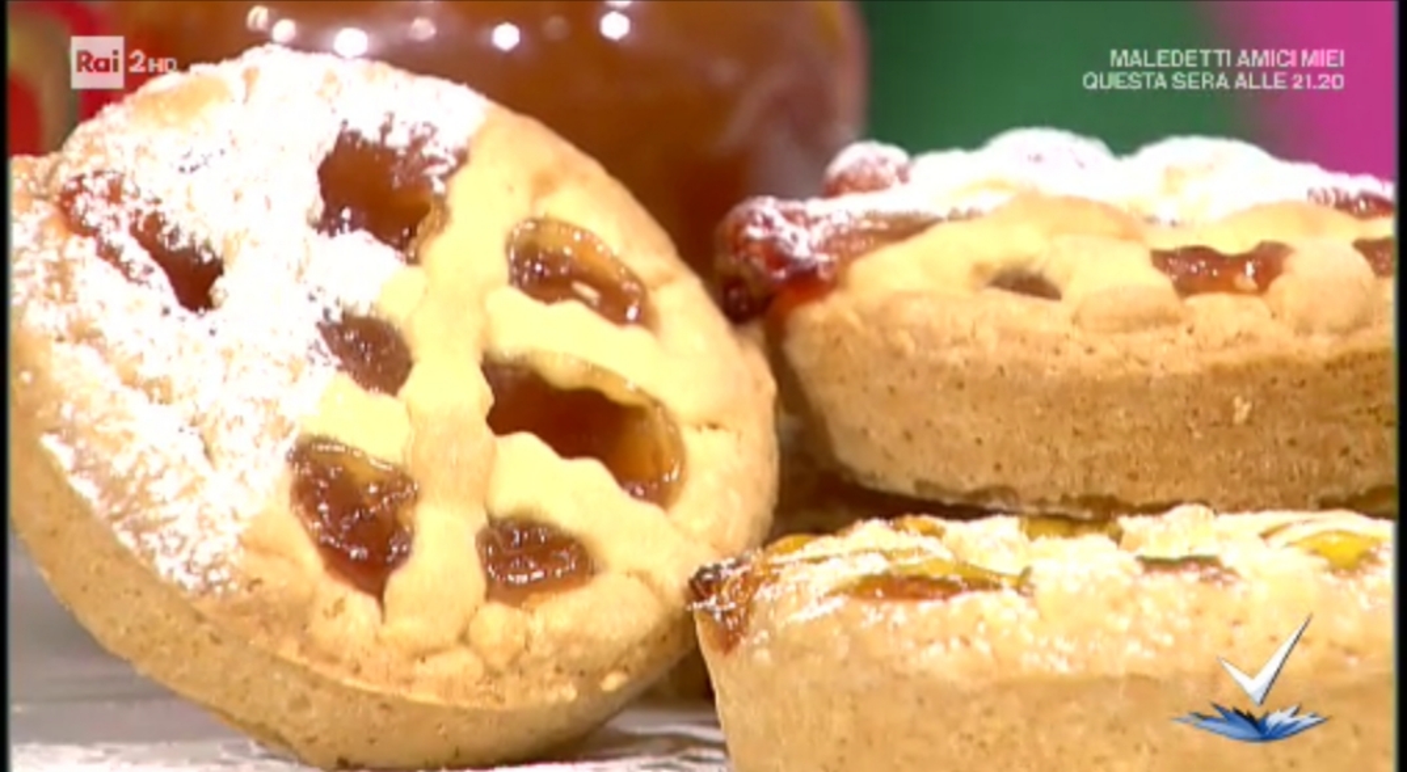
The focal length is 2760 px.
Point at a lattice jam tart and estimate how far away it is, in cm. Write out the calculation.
Location: (1082, 327)
Edges: (721, 292), (1391, 349)
Span in the image = √((1391 − 721)² + (349 − 292)²) = 672 px
True span ≈ 10.4 cm
Distance from the camera = focal length × true span ÷ span in the image = 2760 × 10.4 ÷ 672 = 42.7 cm
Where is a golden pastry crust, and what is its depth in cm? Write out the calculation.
Location: (264, 380)
Edges: (16, 206), (691, 638)
Span in the image = √((691 − 16)² + (638 − 206)²) = 801 px
True span ≈ 11.6 cm
Distance from the camera = focal length × true span ÷ span in the image = 2760 × 11.6 ÷ 801 = 40.0 cm
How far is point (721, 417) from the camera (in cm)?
42.4
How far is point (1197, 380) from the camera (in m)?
0.418
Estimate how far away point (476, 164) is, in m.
0.426
